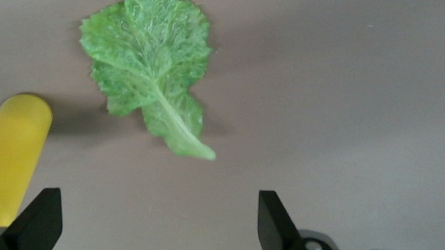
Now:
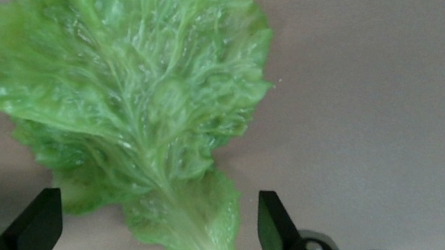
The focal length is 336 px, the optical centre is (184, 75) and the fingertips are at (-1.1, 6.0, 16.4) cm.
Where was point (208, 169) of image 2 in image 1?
[184, 94]
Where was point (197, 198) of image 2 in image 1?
[179, 107]
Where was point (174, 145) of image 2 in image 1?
[167, 80]
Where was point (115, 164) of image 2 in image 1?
[139, 88]
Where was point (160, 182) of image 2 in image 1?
[160, 96]
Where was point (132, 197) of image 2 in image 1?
[148, 103]
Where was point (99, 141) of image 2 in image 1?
[132, 77]
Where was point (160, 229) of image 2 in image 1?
[161, 123]
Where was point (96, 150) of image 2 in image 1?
[130, 83]
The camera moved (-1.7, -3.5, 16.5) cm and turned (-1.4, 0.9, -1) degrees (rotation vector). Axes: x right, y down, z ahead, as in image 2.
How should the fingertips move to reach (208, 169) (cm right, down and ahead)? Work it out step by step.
In image 1: (184, 94)
Lens distortion: small
Corrected for the turn = (184, 94) rotated by (1.4, -0.9, 1) degrees = (178, 86)
Disparity in y = 86 − 169 = -83 px
Pixels from centre = 86 − 75 = 11 px
Depth = (focal length × move down − pixels from centre × move ahead) / disparity = (336 × (-3.5) − 11 × 16.5) / (-83) = (-1176 − 181.5) / (-83) = -1357.5 / (-83) = 16.4 cm
Right of the camera = (x − centre x) × depth / focal length = (208 − 184) × 16.4 / 336 = 1.2 cm
Down from the camera = (y − centre y) × depth / focal length = (169 − 75) × 16.4 / 336 = 4.6 cm
From the fingertips = (right, down, depth) − fingertips = (1.2, 4.6, 16.4) − (-1.1, 6.0, 16.4) = (2.3, -1.4, 0.0) cm
Between the fingers? maybe
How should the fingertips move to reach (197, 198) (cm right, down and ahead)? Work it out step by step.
In image 1: (179, 107)
Lens distortion: small
Corrected for the turn = (179, 107) rotated by (1.4, -0.9, 1) degrees = (173, 99)
Disparity in y = 99 − 198 = -99 px
Pixels from centre = 99 − 75 = 24 px
Depth = (focal length × move down − pixels from centre × move ahead) / disparity = (336 × (-3.5) − 24 × 16.5) / (-99) = (-1176 − 396) / (-99) = -1572 / (-99) = 15.9 cm
Right of the camera = (x − centre x) × depth / focal length = (197 − 184) × 15.9 / 336 = 0.6 cm
Down from the camera = (y − centre y) × depth / focal length = (198 − 75) × 15.9 / 336 = 5.8 cm
From the fingertips = (right, down, depth) − fingertips = (0.6, 5.8, 15.9) − (-1.1, 6.0, 16.4) = (1.7, -0.2, -0.5) cm
Between the fingers? yes
